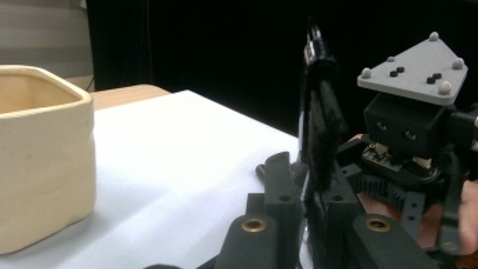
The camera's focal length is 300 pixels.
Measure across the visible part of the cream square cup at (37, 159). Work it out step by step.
Physical size ≈ 13.2 cm
Endpoints: (37, 68), (37, 242)
Apparent size = 242 - 68 = 174 px
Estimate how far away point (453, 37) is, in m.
0.768
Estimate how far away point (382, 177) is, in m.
0.200
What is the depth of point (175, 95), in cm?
55.1
